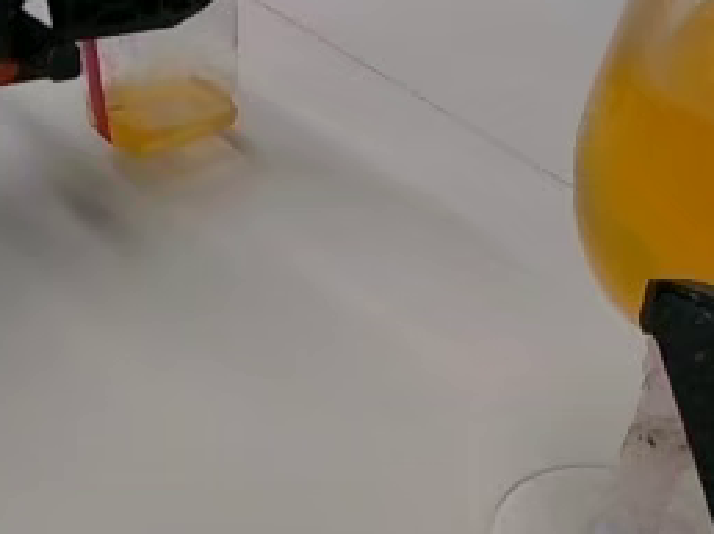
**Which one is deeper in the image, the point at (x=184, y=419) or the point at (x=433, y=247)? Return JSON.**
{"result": "point at (x=433, y=247)"}

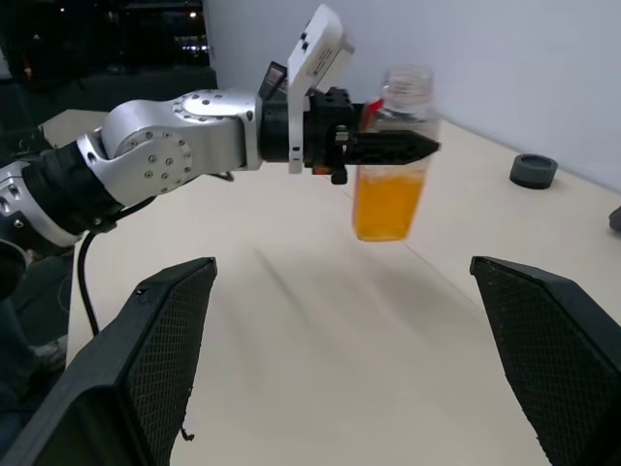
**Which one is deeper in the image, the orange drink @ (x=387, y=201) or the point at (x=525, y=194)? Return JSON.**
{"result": "point at (x=525, y=194)"}

